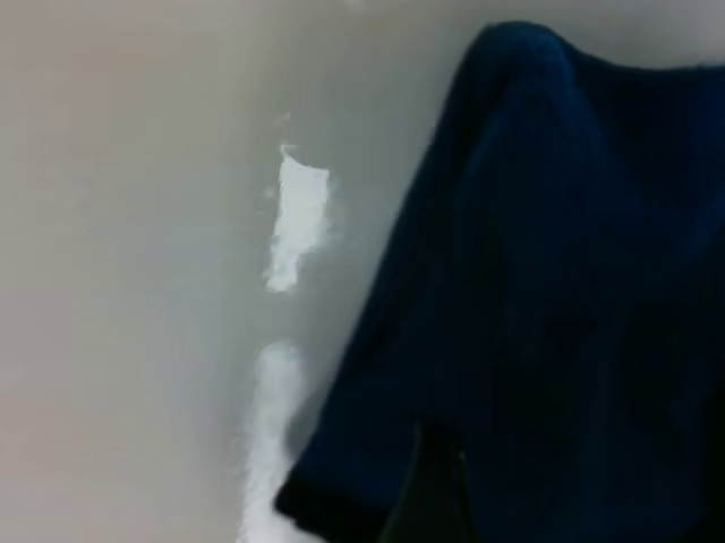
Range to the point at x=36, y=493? Depth: 0.163 m.
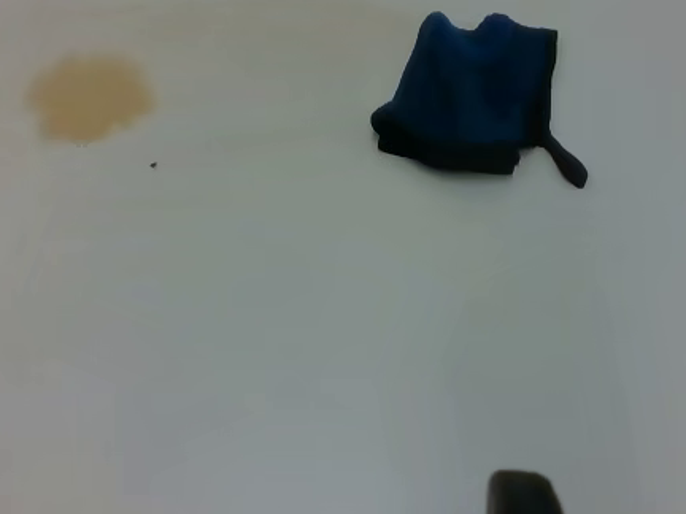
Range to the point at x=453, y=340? Depth: 0.528 m.
